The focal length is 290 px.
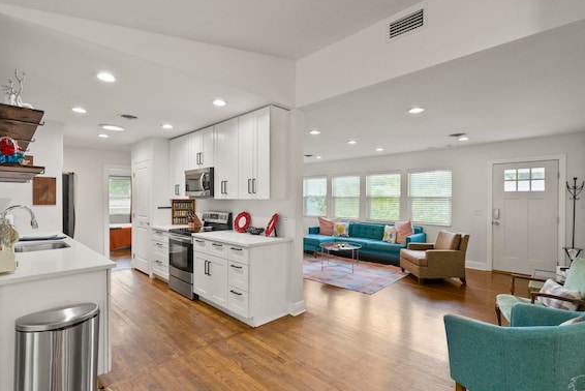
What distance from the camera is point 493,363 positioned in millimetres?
1463

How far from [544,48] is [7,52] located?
381 centimetres

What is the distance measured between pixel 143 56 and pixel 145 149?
11.7ft

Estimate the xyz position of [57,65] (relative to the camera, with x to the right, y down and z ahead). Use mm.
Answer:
(-1919, -1061, 2393)

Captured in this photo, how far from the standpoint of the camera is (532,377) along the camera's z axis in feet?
4.45

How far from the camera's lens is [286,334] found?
2969mm

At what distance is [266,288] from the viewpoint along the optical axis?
322 cm

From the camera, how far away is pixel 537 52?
197cm

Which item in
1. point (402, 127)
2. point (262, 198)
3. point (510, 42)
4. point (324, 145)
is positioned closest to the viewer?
point (510, 42)

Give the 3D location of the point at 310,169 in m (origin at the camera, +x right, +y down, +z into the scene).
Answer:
(0.56, -0.82, 9.03)

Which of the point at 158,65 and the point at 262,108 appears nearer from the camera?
the point at 158,65

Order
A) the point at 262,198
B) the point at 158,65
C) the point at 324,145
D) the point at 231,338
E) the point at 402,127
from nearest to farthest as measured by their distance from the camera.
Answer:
the point at 158,65, the point at 231,338, the point at 262,198, the point at 402,127, the point at 324,145

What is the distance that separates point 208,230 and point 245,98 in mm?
2236

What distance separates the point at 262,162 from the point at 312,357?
6.69 ft

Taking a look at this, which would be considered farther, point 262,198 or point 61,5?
point 262,198

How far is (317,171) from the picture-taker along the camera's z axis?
8760 millimetres

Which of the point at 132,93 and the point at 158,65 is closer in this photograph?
the point at 158,65

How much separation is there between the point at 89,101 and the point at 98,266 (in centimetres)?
220

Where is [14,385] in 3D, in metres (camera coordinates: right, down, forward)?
(-1.57, 1.07, 1.70)

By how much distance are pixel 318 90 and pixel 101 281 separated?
250 cm

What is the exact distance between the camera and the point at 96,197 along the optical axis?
20.2 ft

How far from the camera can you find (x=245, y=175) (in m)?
3.65

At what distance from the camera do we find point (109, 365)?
6.91 feet
